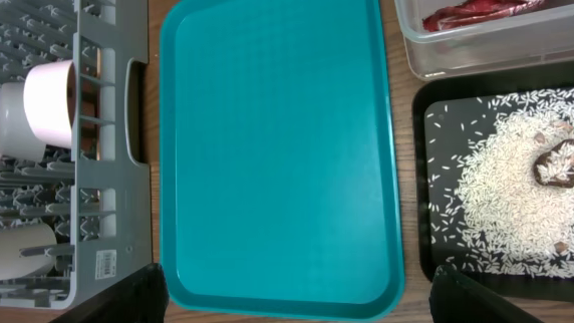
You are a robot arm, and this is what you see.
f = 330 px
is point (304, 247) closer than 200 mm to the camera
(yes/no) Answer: No
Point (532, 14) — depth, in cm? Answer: 21.8 cm
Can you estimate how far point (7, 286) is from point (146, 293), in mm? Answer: 511 mm
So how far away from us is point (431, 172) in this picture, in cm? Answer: 32.0 cm
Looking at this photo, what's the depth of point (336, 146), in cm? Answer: 36.1 cm
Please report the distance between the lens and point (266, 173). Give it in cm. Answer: 39.3 cm
